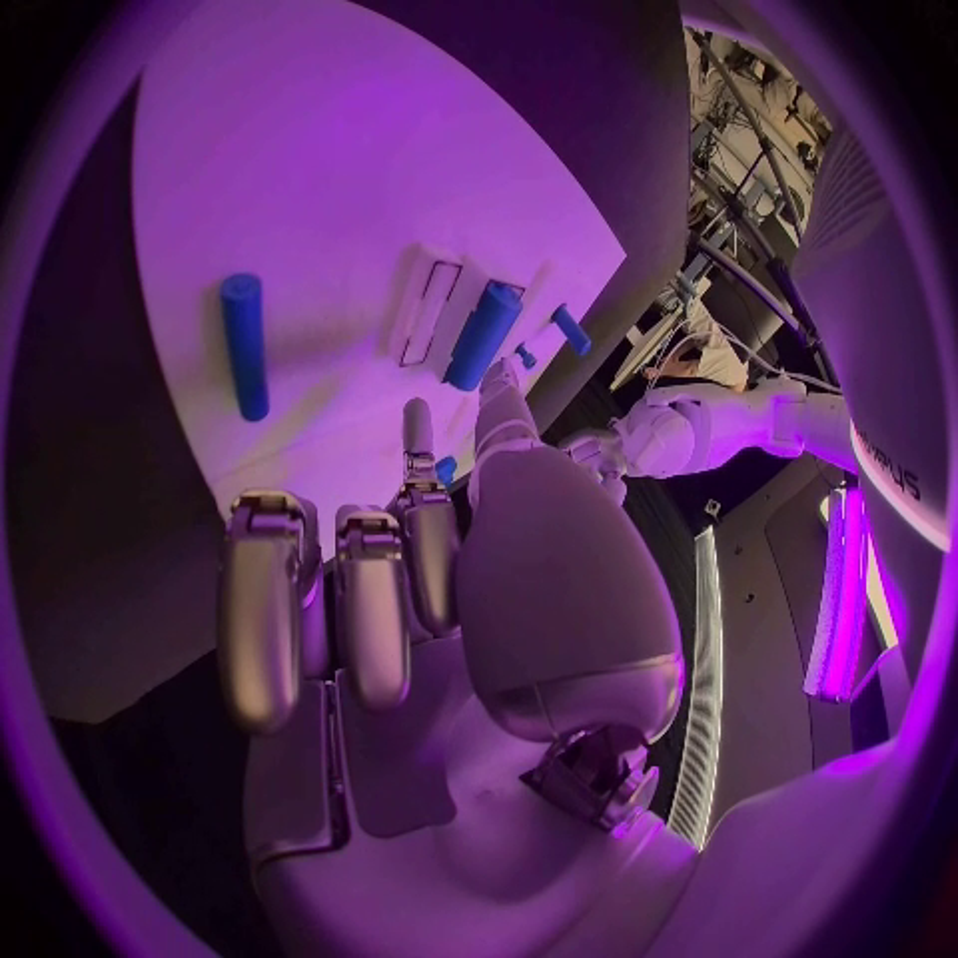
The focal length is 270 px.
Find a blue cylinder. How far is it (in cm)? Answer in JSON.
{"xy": [499, 304], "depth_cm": 13.1}
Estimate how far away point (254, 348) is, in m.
0.071
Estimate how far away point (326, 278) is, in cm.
8.7
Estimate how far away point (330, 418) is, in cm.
14.8
